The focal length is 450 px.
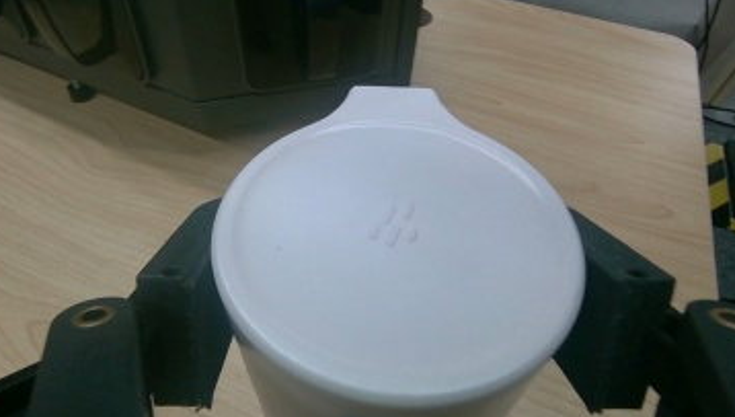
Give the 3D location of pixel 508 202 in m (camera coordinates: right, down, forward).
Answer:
(0.022, -0.001, 0.072)

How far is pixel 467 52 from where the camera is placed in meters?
0.43

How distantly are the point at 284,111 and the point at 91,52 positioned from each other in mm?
130

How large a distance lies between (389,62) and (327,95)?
0.05 m

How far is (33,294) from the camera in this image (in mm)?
232

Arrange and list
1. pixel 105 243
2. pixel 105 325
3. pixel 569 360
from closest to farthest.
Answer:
pixel 105 325, pixel 569 360, pixel 105 243

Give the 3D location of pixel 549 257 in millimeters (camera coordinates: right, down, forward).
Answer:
(26, 7, 66)

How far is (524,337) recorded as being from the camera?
57 millimetres

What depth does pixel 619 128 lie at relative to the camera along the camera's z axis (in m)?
0.36

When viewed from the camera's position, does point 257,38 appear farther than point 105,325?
Yes

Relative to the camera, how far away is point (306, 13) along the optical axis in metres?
0.24

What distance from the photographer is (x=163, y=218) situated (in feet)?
0.90

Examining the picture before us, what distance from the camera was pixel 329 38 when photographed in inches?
10.09

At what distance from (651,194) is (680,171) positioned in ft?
0.13

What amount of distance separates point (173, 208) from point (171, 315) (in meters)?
0.23

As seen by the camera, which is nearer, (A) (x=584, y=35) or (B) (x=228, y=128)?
(B) (x=228, y=128)

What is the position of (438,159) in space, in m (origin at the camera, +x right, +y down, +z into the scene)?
(0.012, -0.008, 0.077)

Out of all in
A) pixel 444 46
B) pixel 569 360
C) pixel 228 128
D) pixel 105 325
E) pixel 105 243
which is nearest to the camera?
pixel 105 325

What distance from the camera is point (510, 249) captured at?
0.216 ft

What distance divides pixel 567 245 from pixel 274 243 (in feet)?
0.14

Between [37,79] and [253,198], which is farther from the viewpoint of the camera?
[37,79]

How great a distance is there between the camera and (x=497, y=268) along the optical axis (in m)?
0.06

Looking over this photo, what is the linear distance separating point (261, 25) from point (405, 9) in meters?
0.09
